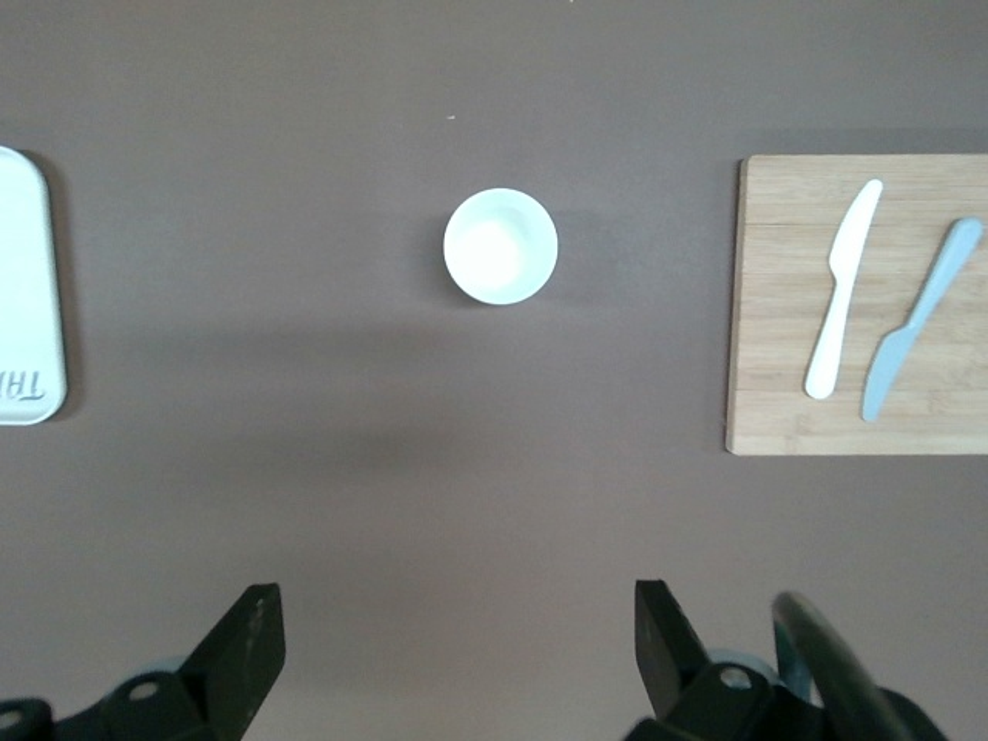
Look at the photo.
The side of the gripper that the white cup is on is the right.
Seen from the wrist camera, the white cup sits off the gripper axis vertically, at 12.5 cm up.
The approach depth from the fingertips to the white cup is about 31.8 cm.
